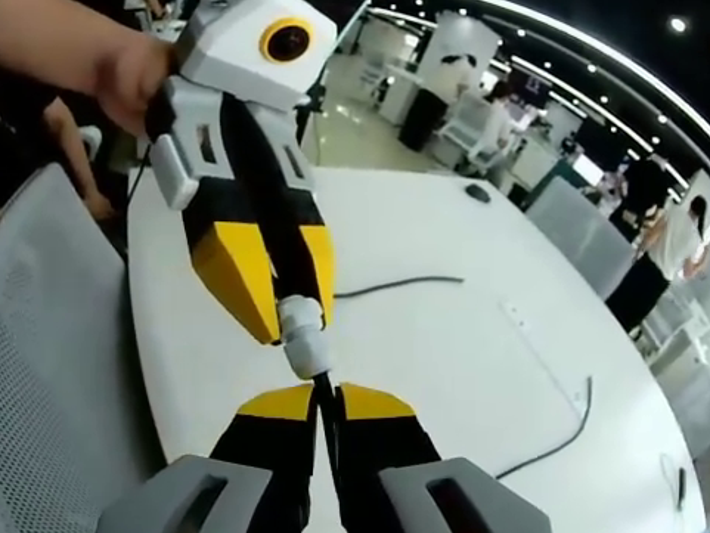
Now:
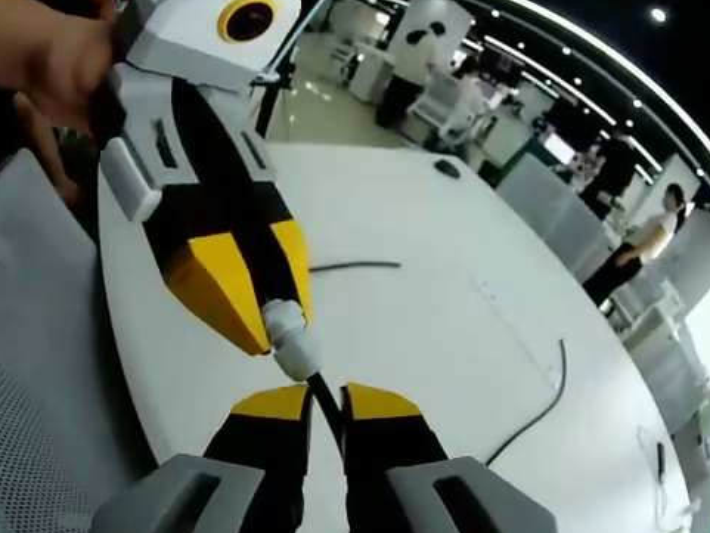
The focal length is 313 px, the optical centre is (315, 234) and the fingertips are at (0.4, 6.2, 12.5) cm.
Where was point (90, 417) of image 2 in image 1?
[107, 420]
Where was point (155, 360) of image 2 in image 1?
[177, 371]
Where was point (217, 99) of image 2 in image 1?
[264, 116]
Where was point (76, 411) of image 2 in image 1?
[92, 414]
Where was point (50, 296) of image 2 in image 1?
[75, 303]
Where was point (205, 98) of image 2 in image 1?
[252, 113]
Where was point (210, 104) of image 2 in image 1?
[256, 118]
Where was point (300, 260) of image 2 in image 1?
[326, 264]
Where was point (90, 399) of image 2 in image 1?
[108, 404]
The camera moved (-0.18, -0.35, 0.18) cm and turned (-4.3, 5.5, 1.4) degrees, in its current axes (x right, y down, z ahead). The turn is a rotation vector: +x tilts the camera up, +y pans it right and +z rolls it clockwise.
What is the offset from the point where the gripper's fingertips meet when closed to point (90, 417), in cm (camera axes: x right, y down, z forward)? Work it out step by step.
Same point in image 1: (107, 420)
Lens distortion: too large to triangulate
Depth by eye ≈ 18.4 cm
Right of the camera ≈ -19.6 cm
Down from the camera ≈ 15.9 cm
From the fingertips = (right, down, depth) - fingertips = (-19.6, 15.9, 18.4) - (0.4, 6.2, 12.5) = (-20.0, 9.7, 5.9) cm
Is that point where the fingertips would close? no
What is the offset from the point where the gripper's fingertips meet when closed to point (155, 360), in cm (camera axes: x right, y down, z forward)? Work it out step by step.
Same point in image 1: (177, 371)
Lens distortion: too large to triangulate
Depth by eye ≈ 26.0 cm
Right of the camera ≈ -15.7 cm
Down from the camera ≈ 12.4 cm
From the fingertips = (right, down, depth) - fingertips = (-15.7, 12.4, 26.0) - (0.4, 6.2, 12.5) = (-16.1, 6.2, 13.5) cm
Is that point where the fingertips would close? no
